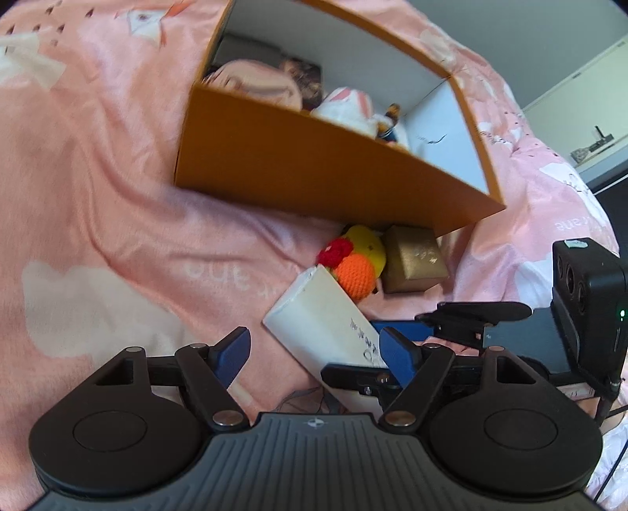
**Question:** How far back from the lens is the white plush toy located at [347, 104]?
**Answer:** That's 234 mm.

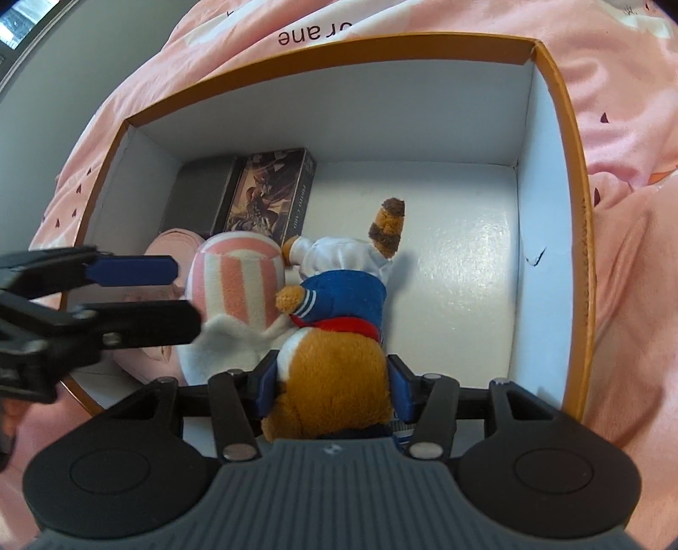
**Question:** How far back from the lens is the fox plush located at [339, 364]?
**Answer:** That's 118 mm.

